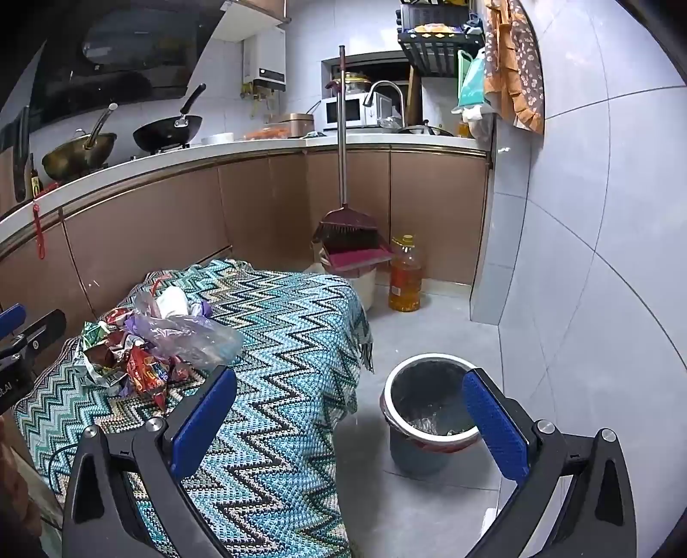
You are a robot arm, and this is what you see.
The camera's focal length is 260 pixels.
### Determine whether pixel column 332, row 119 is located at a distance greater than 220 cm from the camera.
no

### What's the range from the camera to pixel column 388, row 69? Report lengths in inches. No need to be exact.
Pixel column 388, row 69 sits about 56 in away.

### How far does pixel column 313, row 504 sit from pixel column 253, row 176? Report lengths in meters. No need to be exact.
Somewhere around 1.06 m.

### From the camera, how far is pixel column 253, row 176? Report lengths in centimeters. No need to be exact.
Pixel column 253, row 176 sits about 94 cm away.

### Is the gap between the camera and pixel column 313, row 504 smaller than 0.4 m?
yes

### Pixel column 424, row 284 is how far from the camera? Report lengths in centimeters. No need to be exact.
Roughly 135 cm from the viewpoint.

